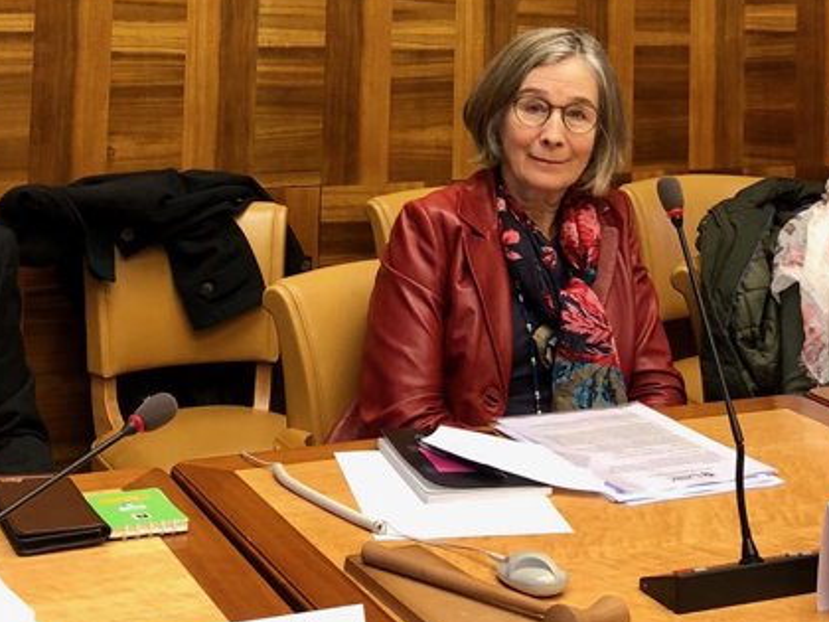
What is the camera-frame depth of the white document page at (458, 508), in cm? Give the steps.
Opposite edges: (341, 474), (573, 529)
Actual size across the line of sight ≈ 31.8 cm
Apparent size = √((573 - 341)² + (529 - 474)²) = 238 px
Focal length ≈ 1530 px
Depth = focal length × actual size / apparent size = 1530 × 31.8 / 238 = 204.4 cm
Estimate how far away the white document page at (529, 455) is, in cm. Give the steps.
Opposite edges: (430, 433), (613, 490)
Actual size across the line of sight ≈ 27.5 cm
Apparent size = √((613 - 430)² + (490 - 433)²) = 192 px
Depth = focal length × actual size / apparent size = 1530 × 27.5 / 192 = 219.1 cm
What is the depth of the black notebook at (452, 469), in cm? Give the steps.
Opposite edges: (397, 431), (547, 492)
Actual size across the line of sight ≈ 22.6 cm
Apparent size = √((547 - 397)² + (492 - 431)²) = 162 px
Depth = focal length × actual size / apparent size = 1530 × 22.6 / 162 = 213.4 cm
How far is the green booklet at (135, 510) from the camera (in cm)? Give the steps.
Opposite edges: (83, 493), (189, 529)
Actual size across the line of sight ≈ 14.4 cm
Apparent size = √((189 - 83)² + (529 - 493)²) = 112 px
Depth = focal length × actual size / apparent size = 1530 × 14.4 / 112 = 196.7 cm
